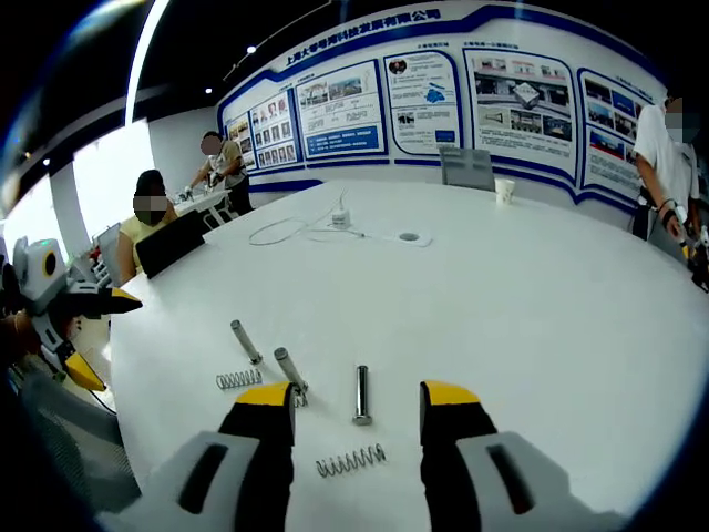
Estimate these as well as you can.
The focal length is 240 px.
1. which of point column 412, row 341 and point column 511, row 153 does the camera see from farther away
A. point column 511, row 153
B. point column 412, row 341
A. point column 511, row 153
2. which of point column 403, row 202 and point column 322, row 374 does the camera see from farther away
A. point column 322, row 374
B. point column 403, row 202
B. point column 403, row 202
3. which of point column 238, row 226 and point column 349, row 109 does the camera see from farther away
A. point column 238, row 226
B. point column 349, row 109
B. point column 349, row 109
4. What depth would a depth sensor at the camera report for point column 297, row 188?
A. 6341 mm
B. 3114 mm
B. 3114 mm
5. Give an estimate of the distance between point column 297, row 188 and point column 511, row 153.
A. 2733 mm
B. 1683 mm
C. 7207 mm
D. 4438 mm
A. 2733 mm
